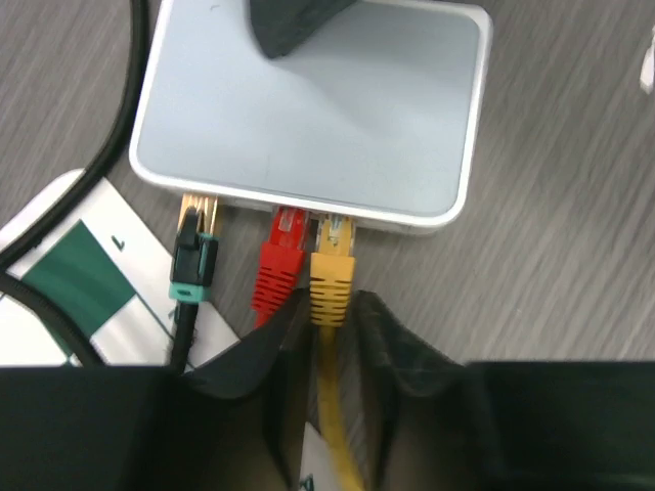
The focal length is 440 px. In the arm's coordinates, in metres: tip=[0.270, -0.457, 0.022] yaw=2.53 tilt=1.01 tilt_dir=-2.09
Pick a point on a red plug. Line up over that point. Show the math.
Red plug: pixel (282, 255)
Going straight down, the gripper lands at: (332, 301)
Gap right in the image ≈ -0.013 m
Gap up in the image ≈ 0.014 m
Image right, in the arm's axes = (cos(yaw), sin(yaw)) = (cos(2.53), sin(2.53)) = (-0.819, 0.574)
Image up, in the arm's axes = (-sin(yaw), cos(yaw)) = (-0.574, -0.819)
Move = gap right × image right + gap up × image up = -0.013 × (-0.819, 0.574) + 0.014 × (-0.574, -0.819) = (0.003, -0.019) m
Target = tip + move = (0.270, -0.457) + (0.003, -0.019) = (0.273, -0.476) m
Length of the move = √(0.003² + (-0.019)²) = 0.019 m
Lined up before moving (within 0.02 m)? 0.019 < 0.02, so yes
